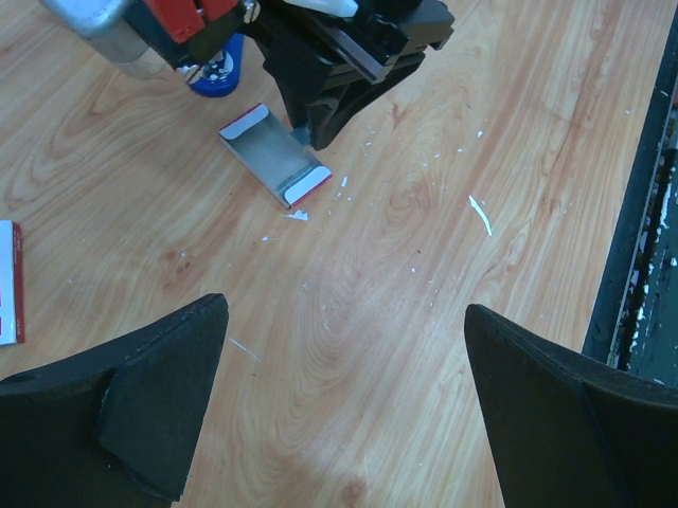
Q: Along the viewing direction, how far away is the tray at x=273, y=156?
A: It's about 28.4 cm away.
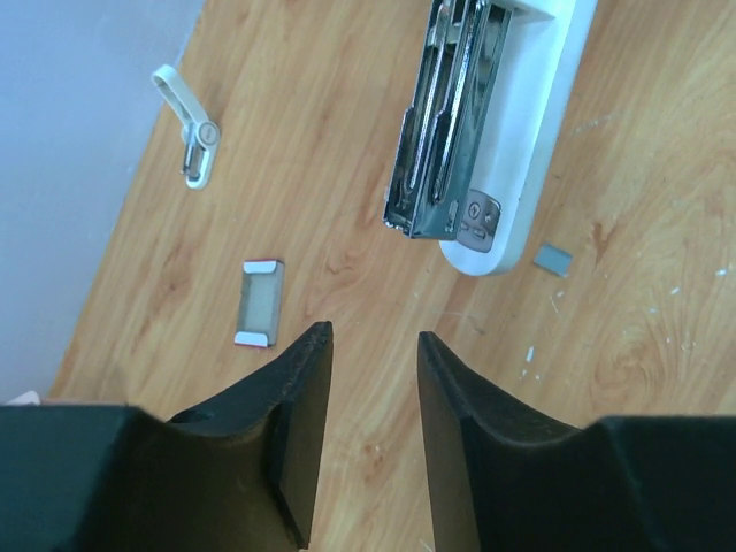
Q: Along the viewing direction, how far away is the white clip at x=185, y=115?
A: It's about 43.7 cm away.
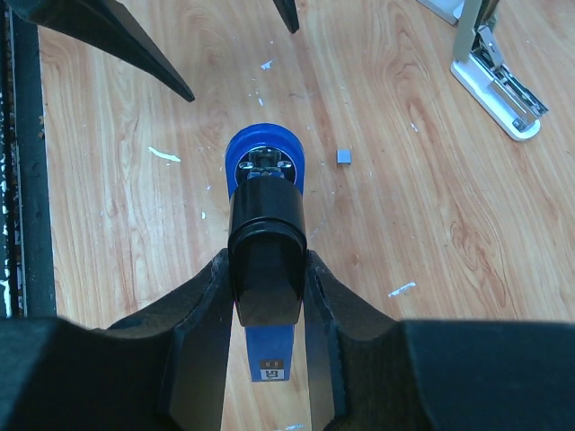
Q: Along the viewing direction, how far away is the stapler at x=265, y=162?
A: It's about 15.1 cm away.
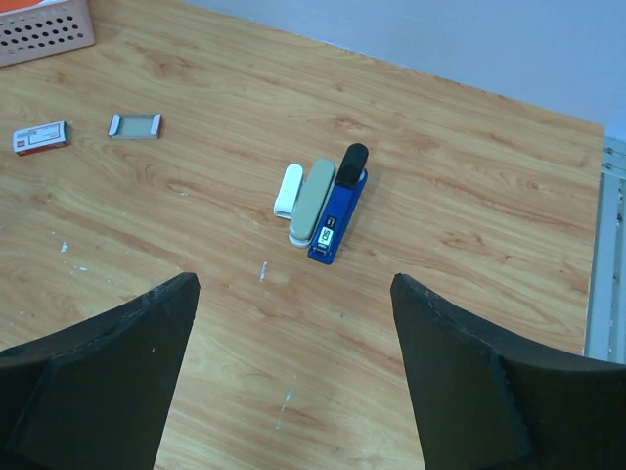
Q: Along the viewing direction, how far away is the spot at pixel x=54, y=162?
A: It's about 53.0 cm away.
